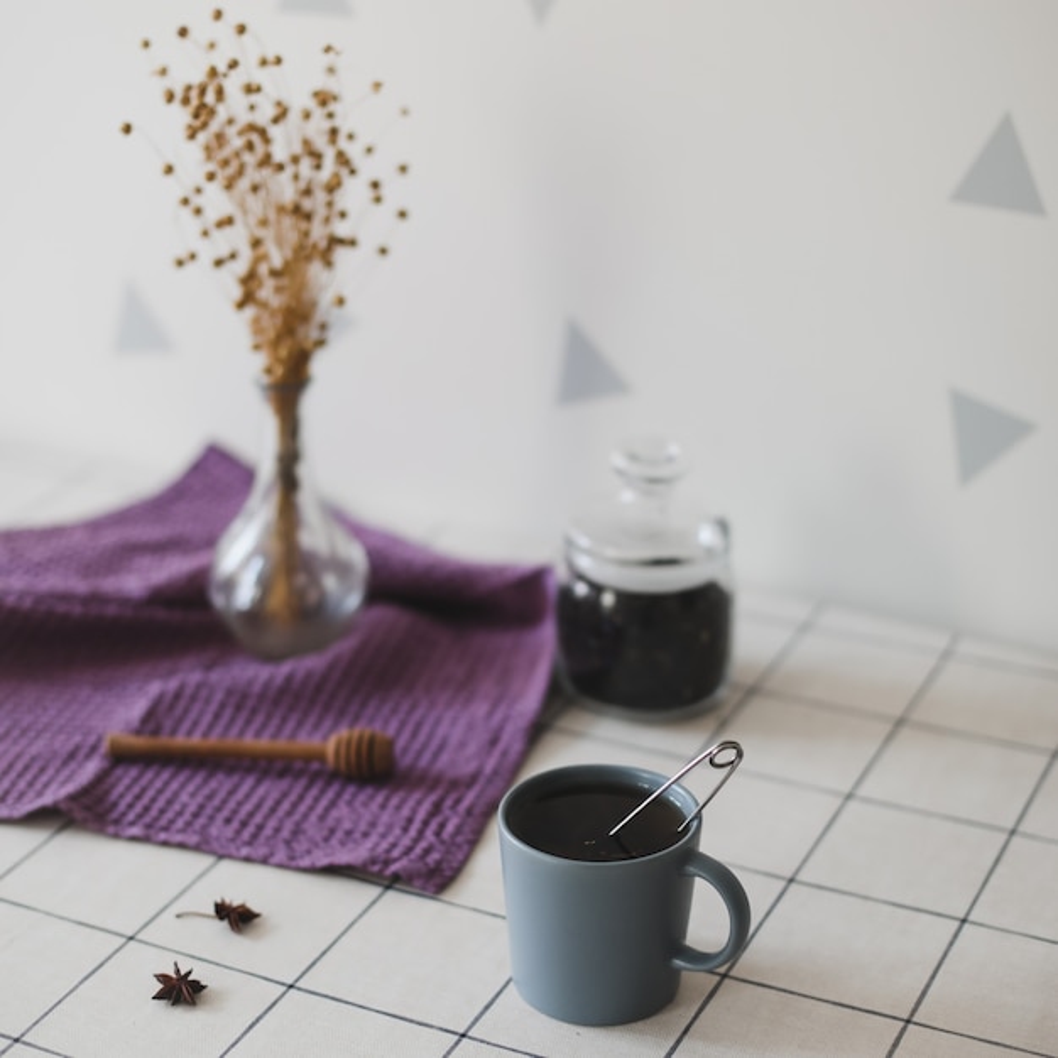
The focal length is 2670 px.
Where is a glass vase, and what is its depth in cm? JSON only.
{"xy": [288, 551], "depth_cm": 149.9}
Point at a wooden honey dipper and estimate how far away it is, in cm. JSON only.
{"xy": [333, 751], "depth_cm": 139.8}
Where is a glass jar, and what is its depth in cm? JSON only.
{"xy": [646, 594], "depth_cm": 144.3}
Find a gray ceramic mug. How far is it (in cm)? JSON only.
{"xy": [607, 906], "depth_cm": 119.8}
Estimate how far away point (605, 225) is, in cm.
157.7
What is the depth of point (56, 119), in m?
1.716
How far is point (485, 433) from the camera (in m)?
1.674
